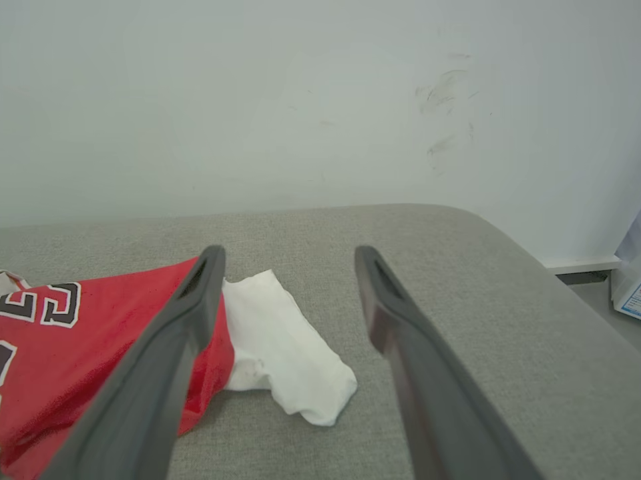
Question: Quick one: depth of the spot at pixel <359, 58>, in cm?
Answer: about 49.9 cm

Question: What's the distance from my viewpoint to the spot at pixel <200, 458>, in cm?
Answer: about 17.2 cm

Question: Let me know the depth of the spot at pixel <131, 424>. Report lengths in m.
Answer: about 0.055 m

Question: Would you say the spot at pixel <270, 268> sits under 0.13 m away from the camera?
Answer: no

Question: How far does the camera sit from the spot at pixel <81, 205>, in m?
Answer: about 0.530 m

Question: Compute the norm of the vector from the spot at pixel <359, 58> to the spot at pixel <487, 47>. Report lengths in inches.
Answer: about 8.1 in

